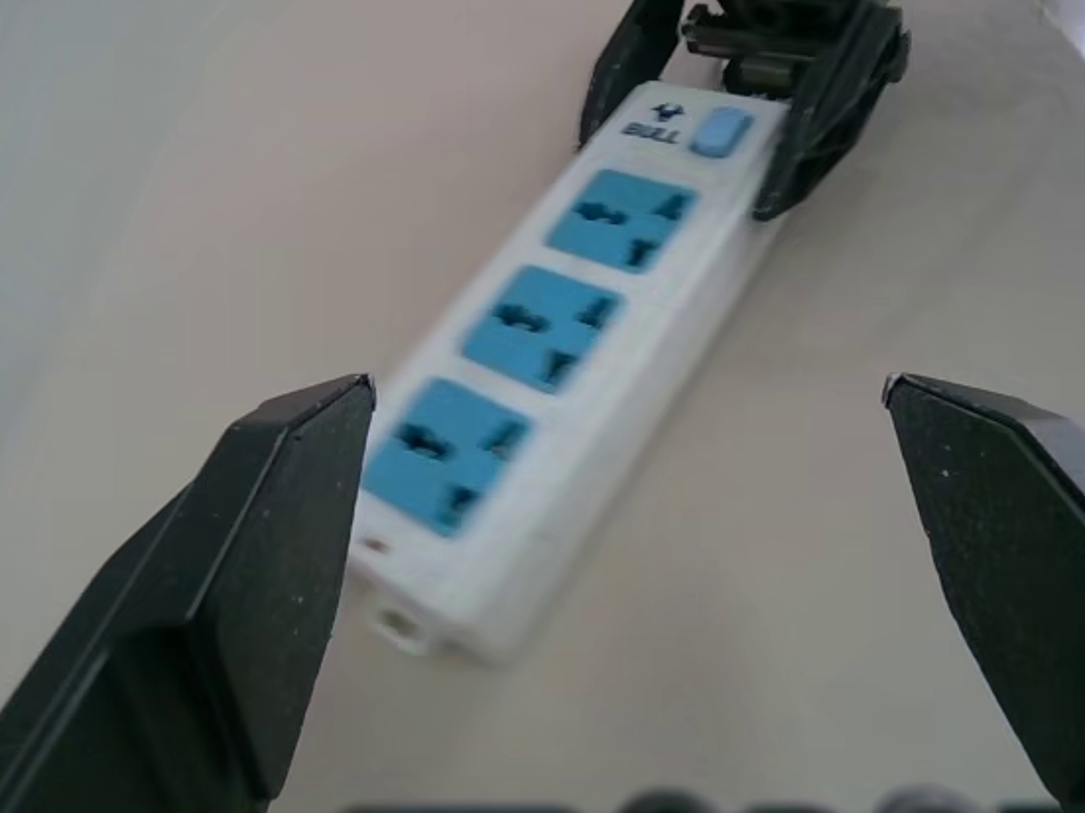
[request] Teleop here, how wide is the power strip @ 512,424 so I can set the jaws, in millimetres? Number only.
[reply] 62
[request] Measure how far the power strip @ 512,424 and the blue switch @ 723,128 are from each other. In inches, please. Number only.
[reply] 4.3
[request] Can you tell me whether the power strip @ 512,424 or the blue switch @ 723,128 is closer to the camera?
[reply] power strip
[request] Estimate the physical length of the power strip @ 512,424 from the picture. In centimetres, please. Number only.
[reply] 17.9
